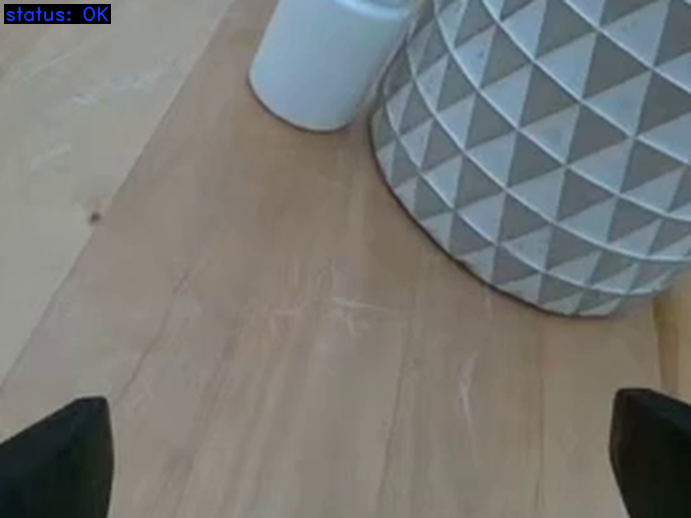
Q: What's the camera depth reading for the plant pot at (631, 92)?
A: 22.1 cm
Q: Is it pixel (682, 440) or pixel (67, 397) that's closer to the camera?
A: Pixel (682, 440)
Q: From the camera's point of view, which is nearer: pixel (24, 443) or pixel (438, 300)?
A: Pixel (24, 443)
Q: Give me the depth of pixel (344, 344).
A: 23.2 cm
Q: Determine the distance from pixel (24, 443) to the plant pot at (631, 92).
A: 18.3 cm
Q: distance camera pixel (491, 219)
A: 25.9 cm
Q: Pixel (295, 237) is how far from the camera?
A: 25.1 cm
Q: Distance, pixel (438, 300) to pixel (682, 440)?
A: 16.9 cm
